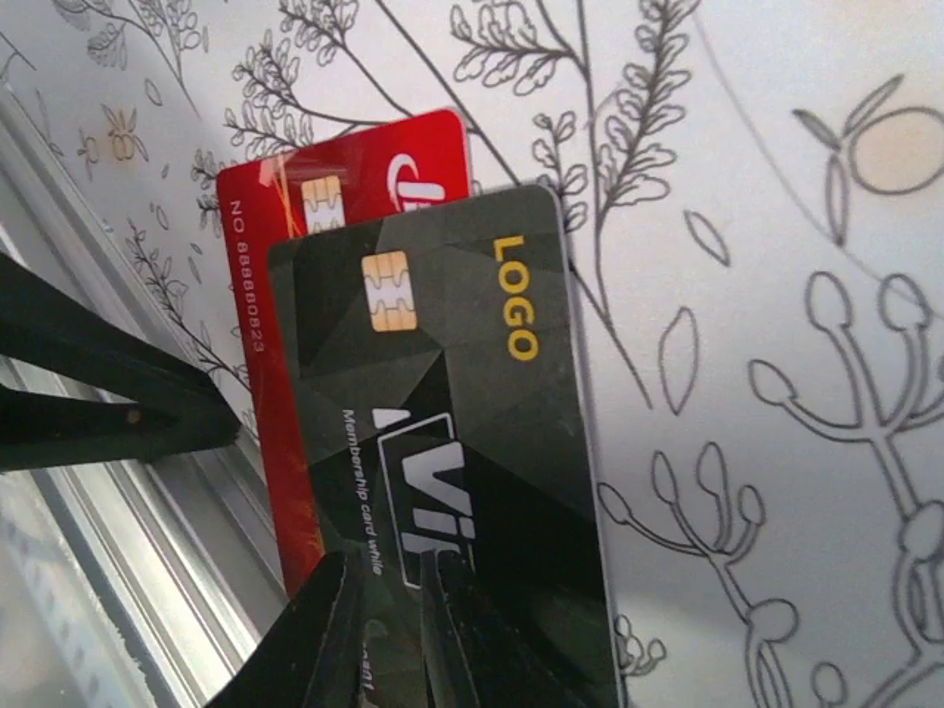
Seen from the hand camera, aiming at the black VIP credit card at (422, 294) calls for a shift up.
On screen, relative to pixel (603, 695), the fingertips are higher.
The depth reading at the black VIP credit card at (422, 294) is 3 inches.
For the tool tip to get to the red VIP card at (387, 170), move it 0 inches to the left, 2 inches up and 1 inch forward.
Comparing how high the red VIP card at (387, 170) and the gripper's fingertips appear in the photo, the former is higher.
